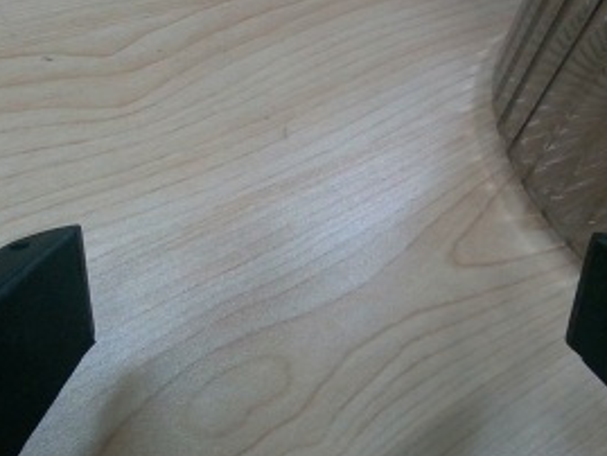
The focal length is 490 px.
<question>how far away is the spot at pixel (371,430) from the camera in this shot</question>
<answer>10.6 centimeters.</answer>
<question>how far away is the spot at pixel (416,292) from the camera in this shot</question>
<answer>12.6 centimeters.</answer>
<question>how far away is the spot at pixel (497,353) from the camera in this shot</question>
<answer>12.0 centimeters.</answer>
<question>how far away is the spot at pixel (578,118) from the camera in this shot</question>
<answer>12.7 centimeters.</answer>
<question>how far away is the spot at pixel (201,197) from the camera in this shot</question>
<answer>13.4 centimeters.</answer>
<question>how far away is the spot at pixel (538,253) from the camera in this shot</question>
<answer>13.8 centimeters.</answer>
